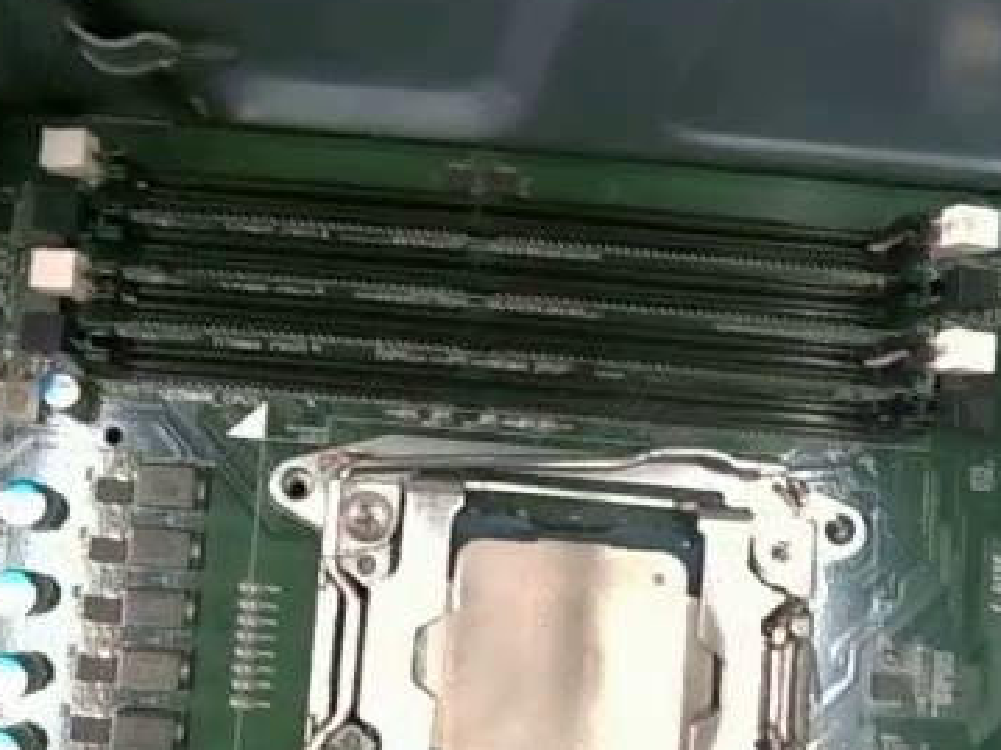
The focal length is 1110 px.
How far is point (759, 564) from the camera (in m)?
0.18
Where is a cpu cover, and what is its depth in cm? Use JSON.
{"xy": [375, 634], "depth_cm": 18.3}
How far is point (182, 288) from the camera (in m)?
0.19
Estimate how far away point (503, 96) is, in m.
0.18
